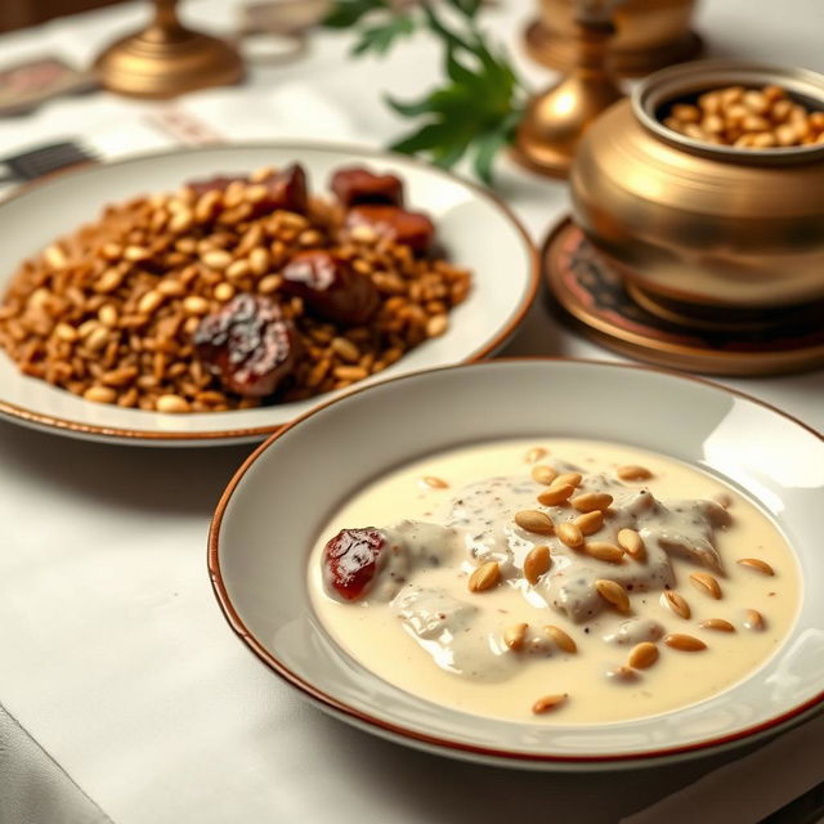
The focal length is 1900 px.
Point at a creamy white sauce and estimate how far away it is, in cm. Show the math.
Location: (475, 626)
Endpoints: (309, 576), (796, 591)
Span in the image = √((796 − 309)² + (591 − 576)²) = 487 px
Real span ≈ 18.8 cm
Distance from the camera = focal length × real span / span in the image = 1900 × 18.8 / 487 = 73.3 cm
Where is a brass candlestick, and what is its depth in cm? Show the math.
Location: (569, 103)
Endpoints: (533, 170), (610, 21)
Span in the image = √((610 − 533)² + (170 − 21)²) = 168 px
Real span ≈ 9.7 cm
Distance from the camera = focal length × real span / span in the image = 1900 × 9.7 / 168 = 109.7 cm
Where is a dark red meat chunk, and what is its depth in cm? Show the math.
Location: (247, 345)
Endpoints: (206, 316), (286, 375)
Span in the image = √((286 − 206)² + (375 − 316)²) = 99 px
Real span ≈ 4.5 cm
Distance from the camera = focal length × real span / span in the image = 1900 × 4.5 / 99 = 86.4 cm
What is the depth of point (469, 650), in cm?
71.0
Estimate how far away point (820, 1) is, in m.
1.311
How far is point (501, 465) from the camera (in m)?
0.805
